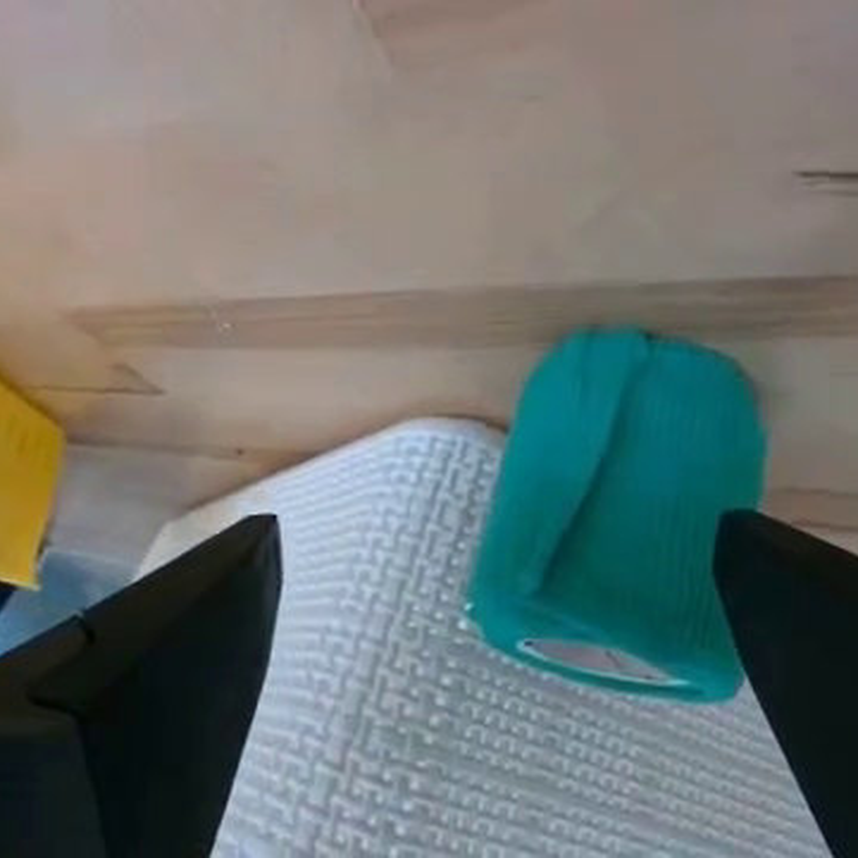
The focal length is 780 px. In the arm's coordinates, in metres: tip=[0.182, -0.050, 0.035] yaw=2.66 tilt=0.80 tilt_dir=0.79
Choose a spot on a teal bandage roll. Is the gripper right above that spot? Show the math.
Teal bandage roll: pixel (635, 444)
Where the gripper would land: (590, 288)
Error right in the image ≈ 0.014 m
Error up in the image ≈ -0.011 m
Image right, in the arm's axes = (cos(yaw), sin(yaw)) = (cos(2.66), sin(2.66)) = (-0.886, 0.463)
Image up, in the arm's axes = (-sin(yaw), cos(yaw)) = (-0.463, -0.886)
Move = error right · image right + error up · image up = 0.014 · (-0.886, 0.463) + (-0.011) · (-0.463, -0.886) = (-0.007, 0.016) m
Target = tip + move = (0.182, -0.050) + (-0.007, 0.016) = (0.175, -0.034) m
Length of the move = √((-0.007)² + 0.016²) = 0.017 m
Lined up (within 0.02 m)? 0.017 < 0.02, so yes
